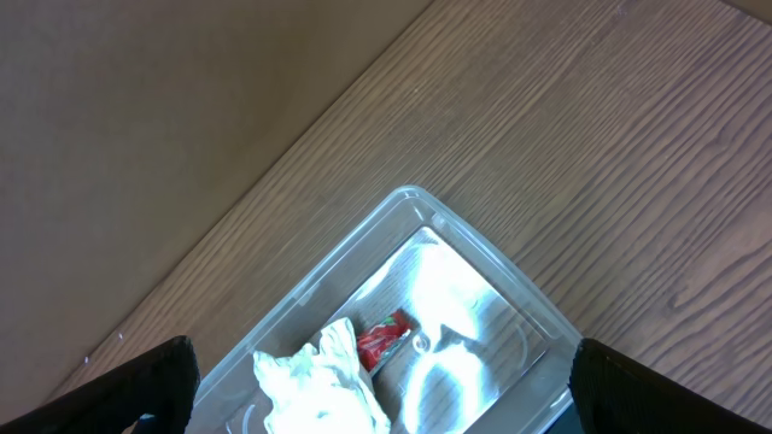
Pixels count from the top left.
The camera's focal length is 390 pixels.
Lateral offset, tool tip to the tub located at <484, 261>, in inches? Maybe 3.6 in right.
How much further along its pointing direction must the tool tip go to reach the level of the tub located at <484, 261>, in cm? 23.8 cm in the pointing direction.
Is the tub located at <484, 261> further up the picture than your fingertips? Yes.
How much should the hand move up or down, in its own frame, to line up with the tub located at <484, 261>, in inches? Move 4.6 in down.
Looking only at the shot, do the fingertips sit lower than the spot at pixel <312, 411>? No.
